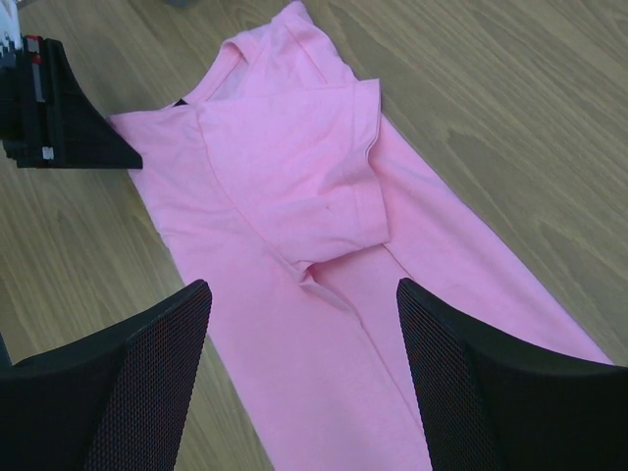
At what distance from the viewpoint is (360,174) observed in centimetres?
33.6

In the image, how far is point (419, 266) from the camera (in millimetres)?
315

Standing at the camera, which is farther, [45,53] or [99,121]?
[99,121]

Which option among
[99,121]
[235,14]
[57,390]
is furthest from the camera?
[235,14]

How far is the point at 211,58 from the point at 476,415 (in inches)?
16.78

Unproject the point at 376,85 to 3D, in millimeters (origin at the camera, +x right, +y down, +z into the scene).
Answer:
(55, -140, 355)

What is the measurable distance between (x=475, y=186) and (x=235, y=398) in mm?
268

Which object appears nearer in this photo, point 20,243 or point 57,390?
point 57,390

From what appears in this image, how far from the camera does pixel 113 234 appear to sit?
15.15 inches

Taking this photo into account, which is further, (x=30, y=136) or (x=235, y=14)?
(x=235, y=14)

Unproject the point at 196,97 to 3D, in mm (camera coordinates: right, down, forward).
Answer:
(-122, -145, 396)

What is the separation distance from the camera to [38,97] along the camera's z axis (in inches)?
11.61

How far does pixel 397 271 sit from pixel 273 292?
0.108 metres

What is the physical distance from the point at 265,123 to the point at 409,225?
0.168m

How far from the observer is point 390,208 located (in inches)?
12.95

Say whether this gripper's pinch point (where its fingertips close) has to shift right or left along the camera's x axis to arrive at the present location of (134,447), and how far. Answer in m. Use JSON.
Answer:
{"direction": "left", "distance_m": 0.037}

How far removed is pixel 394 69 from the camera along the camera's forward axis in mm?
363

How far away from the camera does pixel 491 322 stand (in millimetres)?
295

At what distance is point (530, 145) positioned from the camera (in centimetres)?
32.3

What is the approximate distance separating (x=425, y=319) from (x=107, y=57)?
0.482 m

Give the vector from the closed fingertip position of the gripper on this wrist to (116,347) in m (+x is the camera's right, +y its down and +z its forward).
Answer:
(-0.039, 0.005, -0.064)

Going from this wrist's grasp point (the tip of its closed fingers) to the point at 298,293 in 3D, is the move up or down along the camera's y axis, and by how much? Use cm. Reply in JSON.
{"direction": "down", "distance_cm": 2.8}

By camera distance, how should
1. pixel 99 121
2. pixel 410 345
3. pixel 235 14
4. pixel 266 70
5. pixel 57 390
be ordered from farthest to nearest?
pixel 235 14
pixel 266 70
pixel 99 121
pixel 410 345
pixel 57 390

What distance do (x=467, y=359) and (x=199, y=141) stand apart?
0.352 meters

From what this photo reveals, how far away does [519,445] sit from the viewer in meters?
0.063

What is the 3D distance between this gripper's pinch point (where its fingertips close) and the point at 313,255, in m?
0.184

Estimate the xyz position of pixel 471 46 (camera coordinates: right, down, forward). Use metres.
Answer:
(0.143, -0.176, 0.353)
